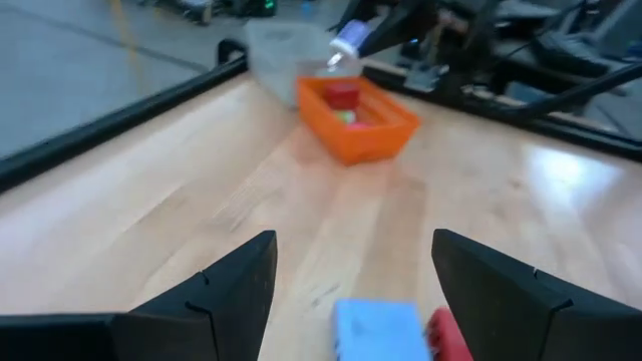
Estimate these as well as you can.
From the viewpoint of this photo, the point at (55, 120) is 175.9 cm away.
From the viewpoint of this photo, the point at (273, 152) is 39.1 cm away.
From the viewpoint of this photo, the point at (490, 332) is 7.6 cm away.
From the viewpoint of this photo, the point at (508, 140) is 53.7 cm away.
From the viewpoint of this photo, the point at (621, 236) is 37.2 cm away.
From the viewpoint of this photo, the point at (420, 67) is 69.5 cm away.
